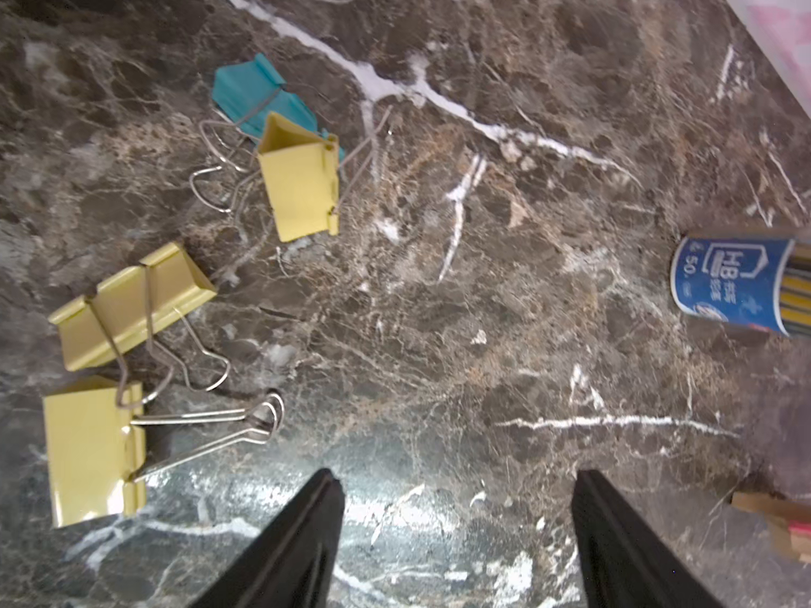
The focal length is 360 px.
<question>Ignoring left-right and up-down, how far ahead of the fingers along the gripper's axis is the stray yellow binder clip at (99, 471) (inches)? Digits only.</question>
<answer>1.3</answer>
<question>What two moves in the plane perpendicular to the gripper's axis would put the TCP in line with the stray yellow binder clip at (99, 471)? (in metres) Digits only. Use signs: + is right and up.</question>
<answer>-0.141, -0.039</answer>
